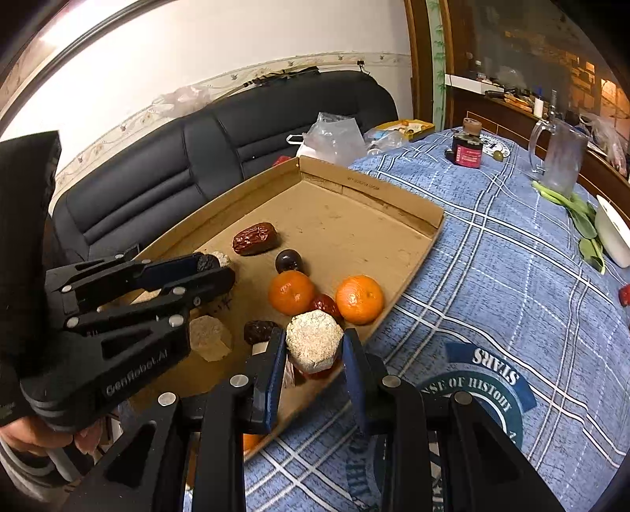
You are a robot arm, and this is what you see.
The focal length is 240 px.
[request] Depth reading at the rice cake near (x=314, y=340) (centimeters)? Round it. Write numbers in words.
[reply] eleven centimetres
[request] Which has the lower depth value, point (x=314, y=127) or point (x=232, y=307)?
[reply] point (x=232, y=307)
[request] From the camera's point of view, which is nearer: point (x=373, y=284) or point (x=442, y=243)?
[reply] point (x=373, y=284)
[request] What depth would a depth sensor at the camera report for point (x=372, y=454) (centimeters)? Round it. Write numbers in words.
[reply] twelve centimetres
